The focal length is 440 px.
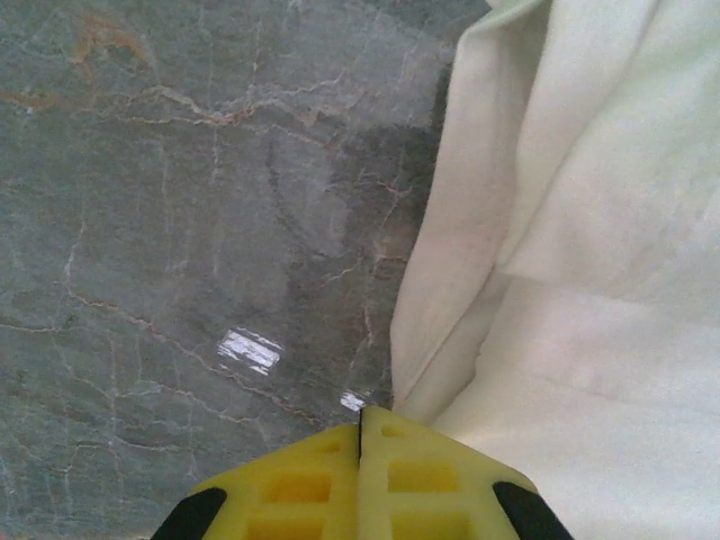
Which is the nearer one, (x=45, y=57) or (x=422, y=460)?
(x=422, y=460)

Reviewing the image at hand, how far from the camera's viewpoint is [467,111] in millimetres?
98

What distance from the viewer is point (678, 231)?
0.10 m

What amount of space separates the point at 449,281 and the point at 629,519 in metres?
0.08

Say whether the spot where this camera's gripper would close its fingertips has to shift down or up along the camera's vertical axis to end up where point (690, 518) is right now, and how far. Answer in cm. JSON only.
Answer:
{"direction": "down", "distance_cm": 2.8}

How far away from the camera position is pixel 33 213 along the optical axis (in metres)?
0.11

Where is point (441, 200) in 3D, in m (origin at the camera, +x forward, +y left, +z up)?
(0.103, -0.020, 0.016)

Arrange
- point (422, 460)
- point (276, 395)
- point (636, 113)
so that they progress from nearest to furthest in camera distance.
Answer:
point (422, 460) → point (636, 113) → point (276, 395)

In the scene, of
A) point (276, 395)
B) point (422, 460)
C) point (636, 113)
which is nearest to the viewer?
point (422, 460)

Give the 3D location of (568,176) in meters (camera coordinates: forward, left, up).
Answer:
(0.098, -0.048, 0.021)

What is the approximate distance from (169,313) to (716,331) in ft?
0.43

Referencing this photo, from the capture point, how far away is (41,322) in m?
0.12

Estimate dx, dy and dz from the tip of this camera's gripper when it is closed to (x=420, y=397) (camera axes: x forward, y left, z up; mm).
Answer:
(20, -16, 2)

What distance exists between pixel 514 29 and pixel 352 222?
55 mm

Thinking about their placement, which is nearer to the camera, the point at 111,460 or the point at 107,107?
the point at 107,107

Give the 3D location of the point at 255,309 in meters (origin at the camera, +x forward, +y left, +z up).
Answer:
(0.112, 0.025, -0.010)

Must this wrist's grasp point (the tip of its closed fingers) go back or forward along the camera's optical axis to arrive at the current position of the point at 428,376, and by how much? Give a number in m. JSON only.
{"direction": "forward", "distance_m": 0.019}

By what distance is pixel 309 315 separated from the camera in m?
0.11

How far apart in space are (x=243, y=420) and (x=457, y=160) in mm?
87

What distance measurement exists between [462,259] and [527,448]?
50mm

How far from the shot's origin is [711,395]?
10.5 cm

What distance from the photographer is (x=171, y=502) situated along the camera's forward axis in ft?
0.42

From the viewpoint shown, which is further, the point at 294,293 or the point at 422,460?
the point at 294,293

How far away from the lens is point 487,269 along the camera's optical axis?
0.11 meters

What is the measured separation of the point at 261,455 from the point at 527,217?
93 mm

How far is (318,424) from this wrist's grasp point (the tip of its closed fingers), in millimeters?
28

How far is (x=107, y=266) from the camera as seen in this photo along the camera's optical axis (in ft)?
0.37
